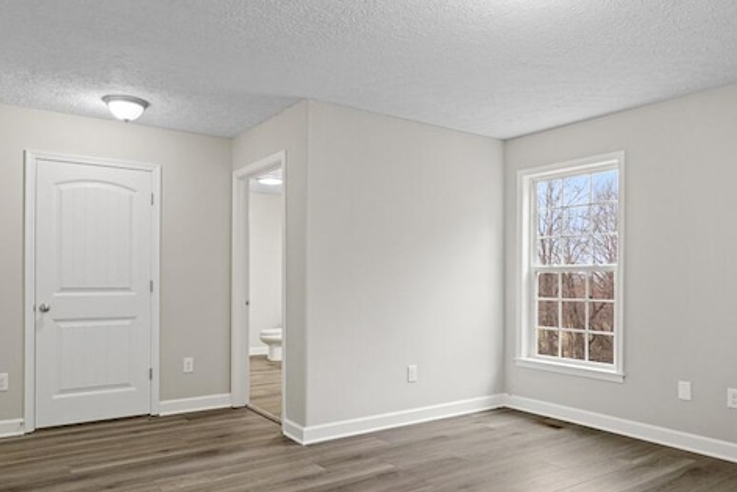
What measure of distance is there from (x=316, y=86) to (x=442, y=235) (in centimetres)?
168

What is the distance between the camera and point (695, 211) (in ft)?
12.8

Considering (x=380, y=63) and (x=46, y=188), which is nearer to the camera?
(x=380, y=63)

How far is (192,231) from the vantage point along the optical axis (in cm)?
505

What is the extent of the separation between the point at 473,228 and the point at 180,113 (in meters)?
2.60

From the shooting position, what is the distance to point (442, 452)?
149 inches

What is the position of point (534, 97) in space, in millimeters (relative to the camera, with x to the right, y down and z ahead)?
(1171, -1040, 4086)

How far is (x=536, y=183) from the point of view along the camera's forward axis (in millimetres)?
5135

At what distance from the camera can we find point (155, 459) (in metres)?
3.62

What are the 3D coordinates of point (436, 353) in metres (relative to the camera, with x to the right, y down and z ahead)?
(0.56, 0.90, 4.73)

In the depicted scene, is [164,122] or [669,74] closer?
[669,74]

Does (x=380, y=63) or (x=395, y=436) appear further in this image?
(x=395, y=436)

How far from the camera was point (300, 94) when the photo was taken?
13.3ft

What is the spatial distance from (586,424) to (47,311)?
14.0ft

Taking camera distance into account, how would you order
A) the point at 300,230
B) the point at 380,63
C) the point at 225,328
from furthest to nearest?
the point at 225,328 → the point at 300,230 → the point at 380,63

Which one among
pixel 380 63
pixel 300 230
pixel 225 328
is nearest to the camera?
pixel 380 63

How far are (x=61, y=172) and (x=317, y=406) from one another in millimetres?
2686

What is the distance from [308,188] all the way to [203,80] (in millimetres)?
975

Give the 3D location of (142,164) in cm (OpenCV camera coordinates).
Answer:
(-188, -67, 483)

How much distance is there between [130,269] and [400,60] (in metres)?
2.83

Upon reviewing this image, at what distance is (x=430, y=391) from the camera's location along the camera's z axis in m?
4.67

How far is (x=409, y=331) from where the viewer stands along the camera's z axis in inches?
180

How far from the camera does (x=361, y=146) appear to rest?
14.4 ft
